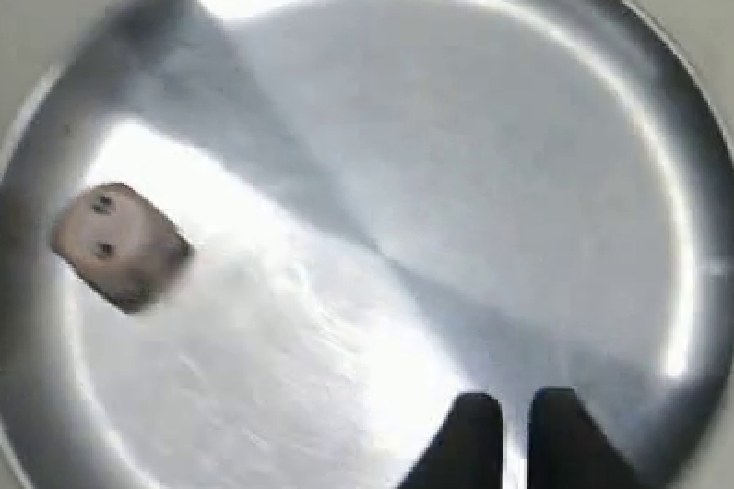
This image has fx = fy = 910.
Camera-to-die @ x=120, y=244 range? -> 0.287 metres
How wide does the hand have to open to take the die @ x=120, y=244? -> 0.042 metres
